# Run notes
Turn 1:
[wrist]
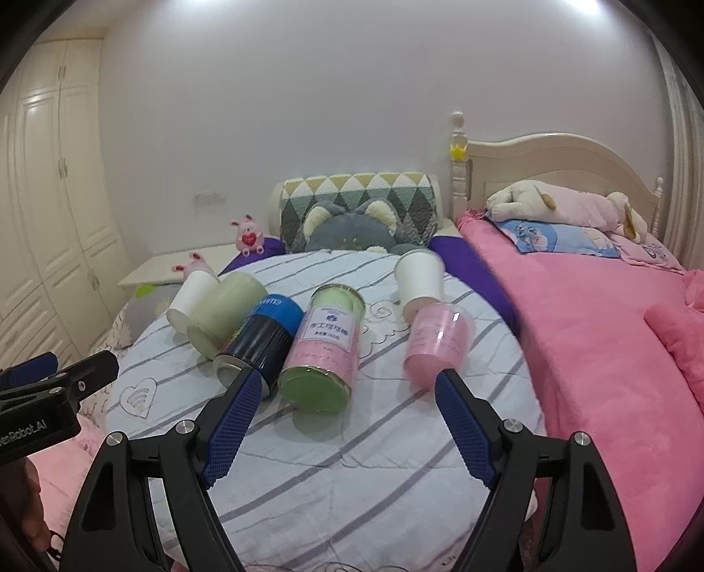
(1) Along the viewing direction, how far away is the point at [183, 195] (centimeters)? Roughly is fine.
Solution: Its depth is about 128 centimeters.
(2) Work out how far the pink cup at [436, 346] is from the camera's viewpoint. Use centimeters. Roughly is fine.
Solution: That's 22 centimeters.
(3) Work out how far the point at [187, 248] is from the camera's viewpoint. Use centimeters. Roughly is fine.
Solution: Its depth is about 148 centimeters.
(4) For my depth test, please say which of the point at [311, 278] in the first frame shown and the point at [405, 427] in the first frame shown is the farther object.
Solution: The point at [311, 278] in the first frame shown is farther.
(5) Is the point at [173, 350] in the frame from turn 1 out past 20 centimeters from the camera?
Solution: Yes.
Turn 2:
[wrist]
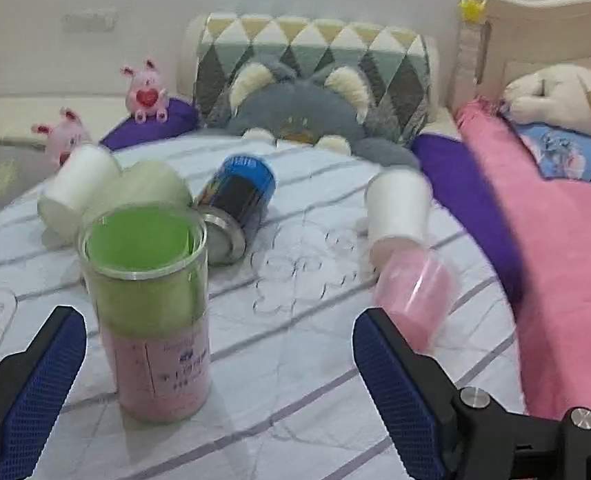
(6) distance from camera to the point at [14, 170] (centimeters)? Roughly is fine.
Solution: About 99 centimeters.
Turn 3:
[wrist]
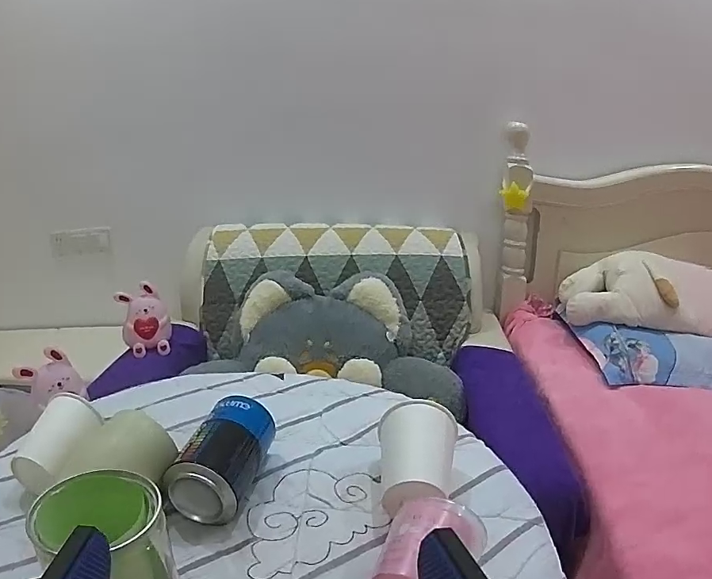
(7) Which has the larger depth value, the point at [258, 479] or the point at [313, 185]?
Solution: I think the point at [313, 185].
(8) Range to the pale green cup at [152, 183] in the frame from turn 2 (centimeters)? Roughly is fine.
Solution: That's 36 centimeters.
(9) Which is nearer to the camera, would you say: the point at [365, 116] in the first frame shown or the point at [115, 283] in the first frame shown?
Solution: It looks like the point at [365, 116] in the first frame shown is nearer.
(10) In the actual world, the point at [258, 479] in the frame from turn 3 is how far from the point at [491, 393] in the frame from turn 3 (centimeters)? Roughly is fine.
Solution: Close to 58 centimeters.
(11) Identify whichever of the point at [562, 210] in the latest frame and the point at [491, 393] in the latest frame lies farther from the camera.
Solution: The point at [562, 210] in the latest frame, by depth.
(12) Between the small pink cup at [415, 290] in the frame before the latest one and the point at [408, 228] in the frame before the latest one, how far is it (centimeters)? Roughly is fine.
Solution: Estimated: 8 centimeters.
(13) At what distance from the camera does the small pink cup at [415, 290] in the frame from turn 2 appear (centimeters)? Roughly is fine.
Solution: It's 30 centimeters away.
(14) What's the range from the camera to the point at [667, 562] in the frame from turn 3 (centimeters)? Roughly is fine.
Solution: That's 46 centimeters.
